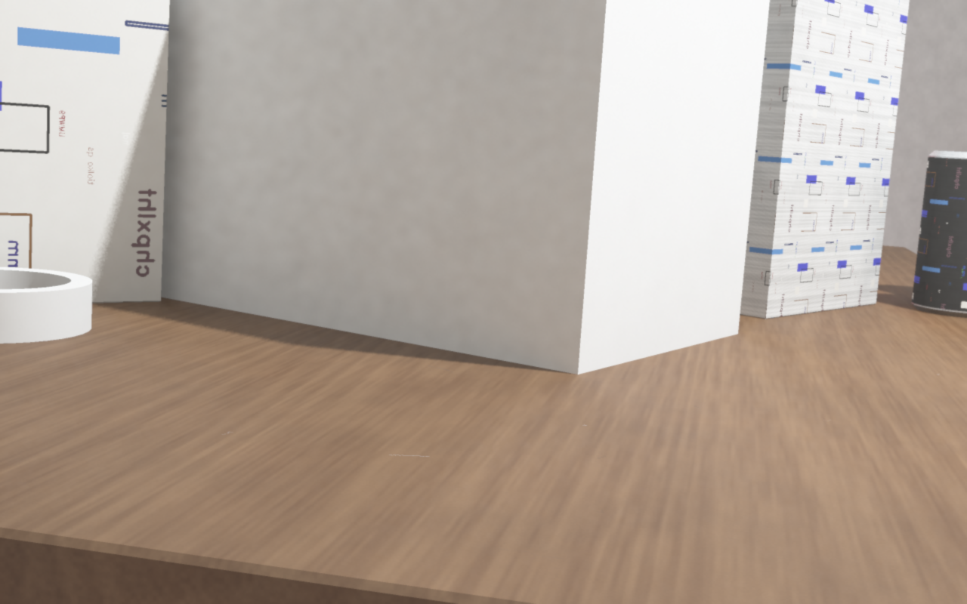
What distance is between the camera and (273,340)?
0.619 meters

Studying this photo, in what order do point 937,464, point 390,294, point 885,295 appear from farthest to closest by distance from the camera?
point 885,295
point 390,294
point 937,464

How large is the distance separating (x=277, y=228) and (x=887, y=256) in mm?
976

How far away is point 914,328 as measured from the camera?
82.1cm

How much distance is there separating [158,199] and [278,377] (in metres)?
0.228

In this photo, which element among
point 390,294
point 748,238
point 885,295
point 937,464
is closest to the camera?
point 937,464

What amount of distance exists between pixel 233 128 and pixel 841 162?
1.436ft

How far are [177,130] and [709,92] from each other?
1.028 ft

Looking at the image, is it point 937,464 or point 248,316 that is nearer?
point 937,464

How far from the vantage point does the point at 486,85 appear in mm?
597

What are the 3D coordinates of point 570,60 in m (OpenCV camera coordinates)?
(0.041, -0.114, 0.569)

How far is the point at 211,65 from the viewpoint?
702 mm

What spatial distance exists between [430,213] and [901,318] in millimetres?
415

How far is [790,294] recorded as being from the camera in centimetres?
84.0

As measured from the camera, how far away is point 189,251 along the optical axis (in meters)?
0.724

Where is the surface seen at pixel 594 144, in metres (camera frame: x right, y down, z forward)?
(0.052, -0.074, 0.565)

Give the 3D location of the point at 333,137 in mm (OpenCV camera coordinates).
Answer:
(-81, -89, 654)

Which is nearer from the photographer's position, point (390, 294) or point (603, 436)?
point (603, 436)

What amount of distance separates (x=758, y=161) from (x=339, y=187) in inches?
12.23

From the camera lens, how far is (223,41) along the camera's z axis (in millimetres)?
695

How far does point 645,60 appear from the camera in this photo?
0.596 m

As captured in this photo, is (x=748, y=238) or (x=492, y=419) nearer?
(x=492, y=419)

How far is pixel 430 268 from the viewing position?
62.4 cm
